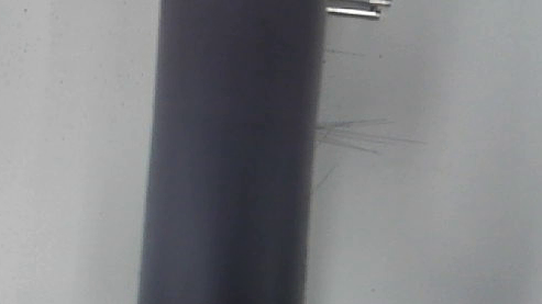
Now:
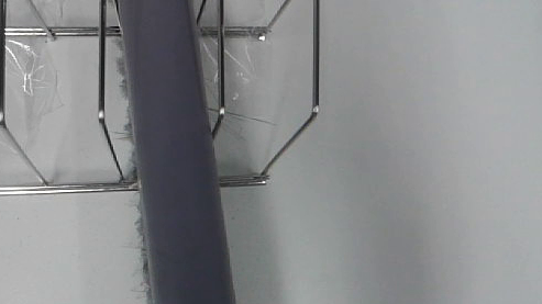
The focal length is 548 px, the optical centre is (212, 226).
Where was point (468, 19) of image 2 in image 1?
out of view
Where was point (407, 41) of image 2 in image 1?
out of view
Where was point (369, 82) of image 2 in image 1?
out of view
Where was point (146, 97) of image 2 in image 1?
out of view
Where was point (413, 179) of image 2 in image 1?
out of view
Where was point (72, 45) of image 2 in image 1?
out of view
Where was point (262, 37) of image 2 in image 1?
out of view
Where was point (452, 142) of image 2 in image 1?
out of view
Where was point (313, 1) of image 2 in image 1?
out of view
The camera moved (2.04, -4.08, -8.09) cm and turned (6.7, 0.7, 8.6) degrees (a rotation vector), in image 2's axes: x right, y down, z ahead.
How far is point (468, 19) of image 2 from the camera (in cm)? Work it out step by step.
Same point in image 1: out of view, so can't triangulate
Estimated depth ~ 32.4 cm
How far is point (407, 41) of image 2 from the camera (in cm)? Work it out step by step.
Same point in image 1: out of view, so can't triangulate
Estimated depth ~ 32.0 cm
